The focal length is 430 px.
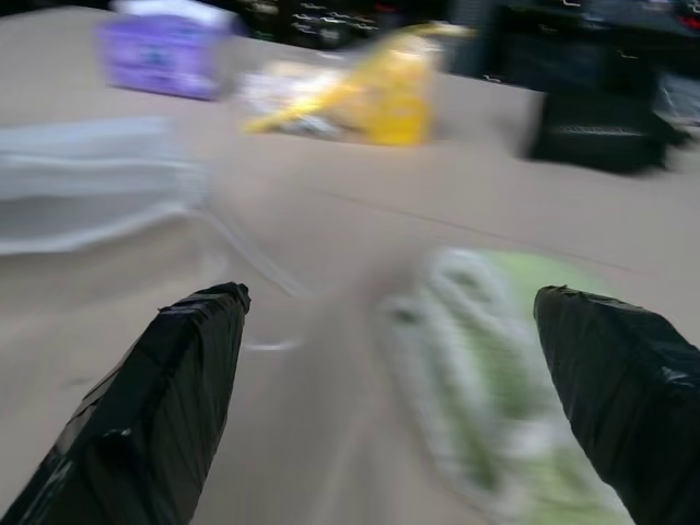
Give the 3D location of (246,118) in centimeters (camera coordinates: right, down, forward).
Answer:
(-9.3, -13.5, 40.2)

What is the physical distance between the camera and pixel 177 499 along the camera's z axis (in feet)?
0.213

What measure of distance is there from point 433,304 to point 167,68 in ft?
1.266

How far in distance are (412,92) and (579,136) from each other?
161 millimetres

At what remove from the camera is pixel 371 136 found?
1.327 feet

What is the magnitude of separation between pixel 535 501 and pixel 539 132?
1.144 ft

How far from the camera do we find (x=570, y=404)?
8.5cm

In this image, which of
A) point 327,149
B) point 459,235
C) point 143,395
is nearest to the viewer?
point 143,395

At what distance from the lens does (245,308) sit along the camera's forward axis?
10.6cm

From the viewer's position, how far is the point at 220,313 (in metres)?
0.085

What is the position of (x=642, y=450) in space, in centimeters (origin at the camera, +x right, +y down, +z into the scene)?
(4.5, 2.9, 6.5)

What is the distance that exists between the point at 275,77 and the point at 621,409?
0.402m

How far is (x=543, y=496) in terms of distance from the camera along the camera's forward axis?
0.481 feet

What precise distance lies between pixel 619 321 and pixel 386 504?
0.408ft

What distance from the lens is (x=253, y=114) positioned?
0.399m

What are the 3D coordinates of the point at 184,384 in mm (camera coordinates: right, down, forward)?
(-25, 19, 66)

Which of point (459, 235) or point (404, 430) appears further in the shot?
point (459, 235)

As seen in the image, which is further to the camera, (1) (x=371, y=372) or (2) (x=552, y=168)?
(2) (x=552, y=168)

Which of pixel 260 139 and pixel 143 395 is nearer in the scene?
pixel 143 395

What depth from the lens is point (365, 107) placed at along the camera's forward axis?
0.388 m

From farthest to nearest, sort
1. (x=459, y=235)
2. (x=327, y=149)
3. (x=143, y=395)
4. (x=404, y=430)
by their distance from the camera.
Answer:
(x=327, y=149)
(x=459, y=235)
(x=404, y=430)
(x=143, y=395)

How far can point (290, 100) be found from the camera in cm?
39.4
